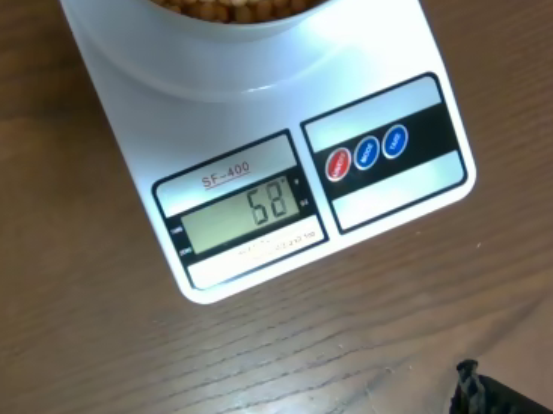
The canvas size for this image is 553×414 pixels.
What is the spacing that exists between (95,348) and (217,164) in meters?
0.11

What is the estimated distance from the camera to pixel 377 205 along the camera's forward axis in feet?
0.78

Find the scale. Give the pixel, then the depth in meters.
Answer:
[397, 185], 0.238 meters

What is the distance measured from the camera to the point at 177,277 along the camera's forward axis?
220 millimetres

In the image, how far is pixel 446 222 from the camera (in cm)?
25.7

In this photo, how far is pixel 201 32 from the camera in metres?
0.19

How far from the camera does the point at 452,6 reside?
0.26m

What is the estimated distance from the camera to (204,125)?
0.22 m

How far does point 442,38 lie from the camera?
261 millimetres

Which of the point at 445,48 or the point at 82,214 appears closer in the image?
the point at 82,214

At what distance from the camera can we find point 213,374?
0.24 m

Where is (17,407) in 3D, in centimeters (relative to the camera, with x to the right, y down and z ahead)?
(-12.6, 9.7, 22.0)

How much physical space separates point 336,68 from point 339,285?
0.10 meters

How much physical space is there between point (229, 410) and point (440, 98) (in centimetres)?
17.9

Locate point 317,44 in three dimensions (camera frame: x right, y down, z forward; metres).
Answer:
(0.017, -0.069, 0.214)

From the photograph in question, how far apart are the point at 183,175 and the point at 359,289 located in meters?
0.10

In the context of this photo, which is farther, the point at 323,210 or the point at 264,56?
the point at 323,210

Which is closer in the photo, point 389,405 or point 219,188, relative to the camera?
point 219,188
